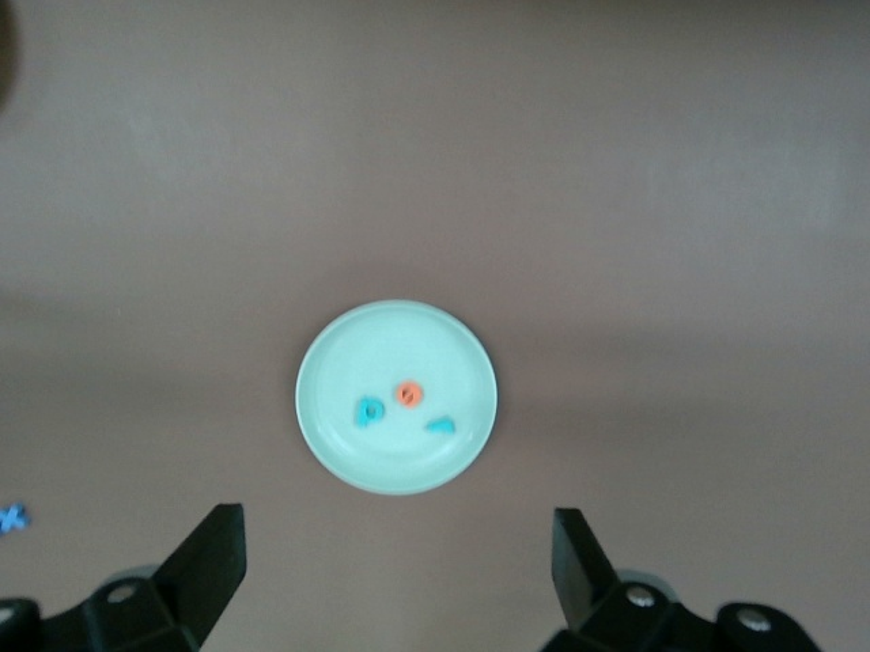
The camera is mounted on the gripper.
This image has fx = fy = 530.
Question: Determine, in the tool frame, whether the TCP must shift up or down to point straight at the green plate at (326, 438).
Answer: Down

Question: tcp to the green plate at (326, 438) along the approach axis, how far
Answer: Roughly 368 mm

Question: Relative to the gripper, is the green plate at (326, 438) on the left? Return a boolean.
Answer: True

